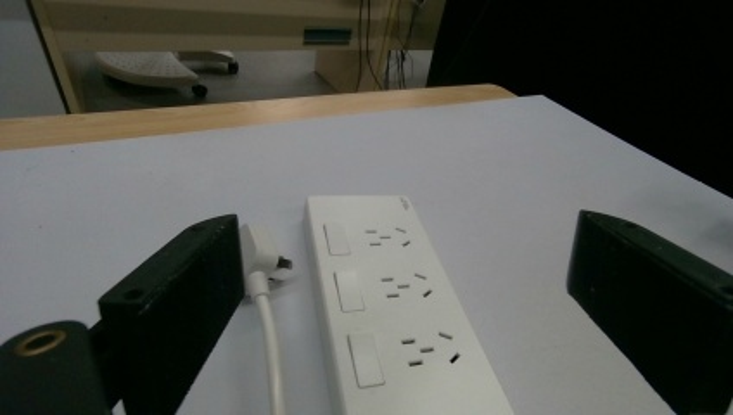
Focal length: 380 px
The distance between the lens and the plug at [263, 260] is 8.7 inches.
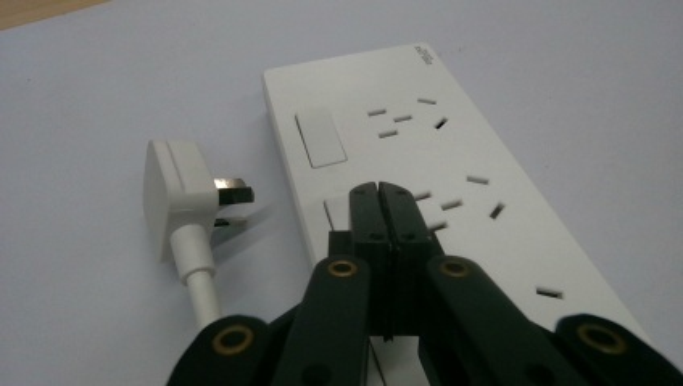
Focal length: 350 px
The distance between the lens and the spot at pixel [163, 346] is 4.7 inches.
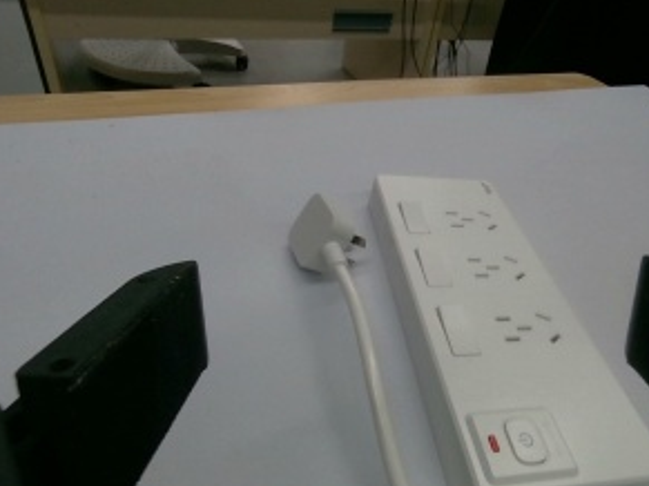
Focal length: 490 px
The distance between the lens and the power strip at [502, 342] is 8.7 inches.
